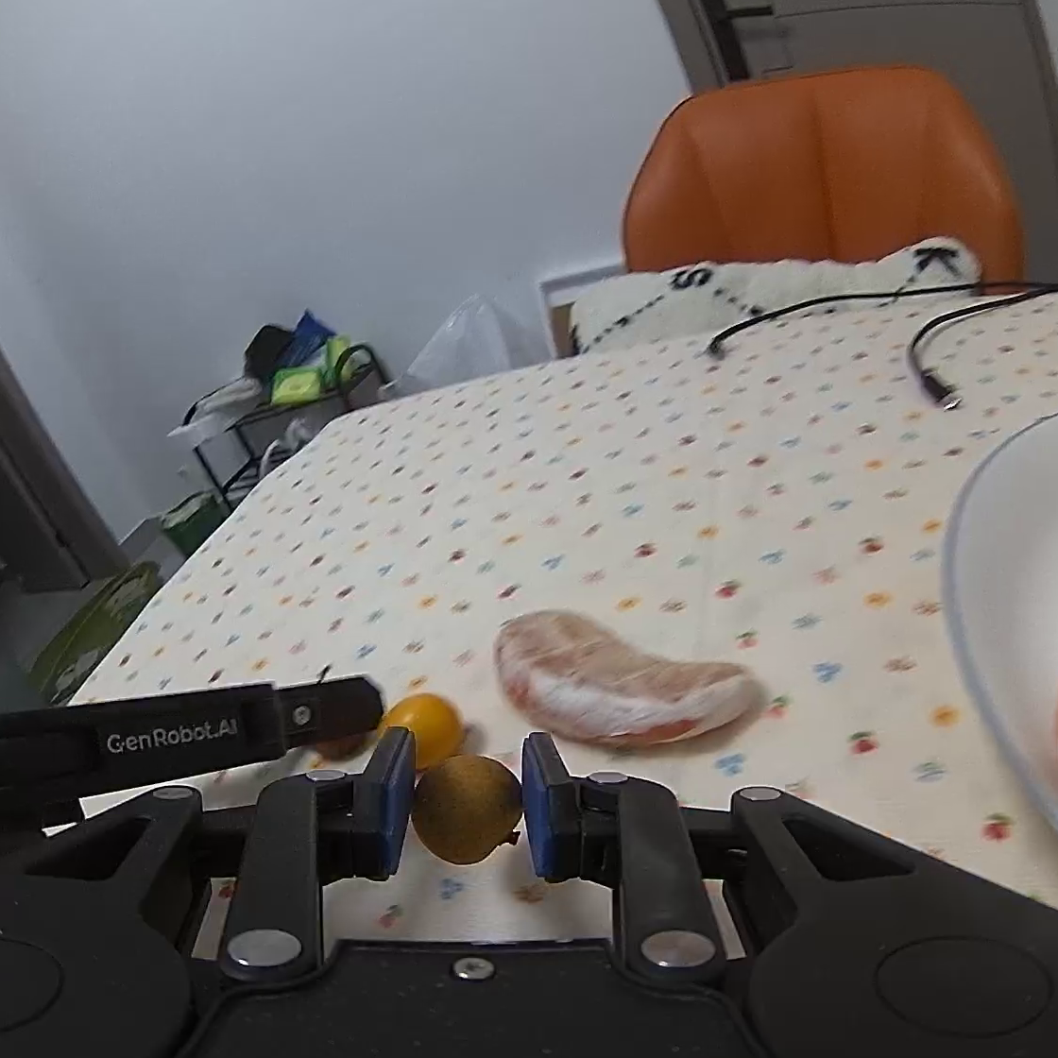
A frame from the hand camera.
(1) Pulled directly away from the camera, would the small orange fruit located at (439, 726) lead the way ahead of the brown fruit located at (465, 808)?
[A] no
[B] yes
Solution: [B] yes
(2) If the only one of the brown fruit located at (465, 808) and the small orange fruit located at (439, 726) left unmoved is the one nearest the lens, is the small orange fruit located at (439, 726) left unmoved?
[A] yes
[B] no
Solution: [B] no
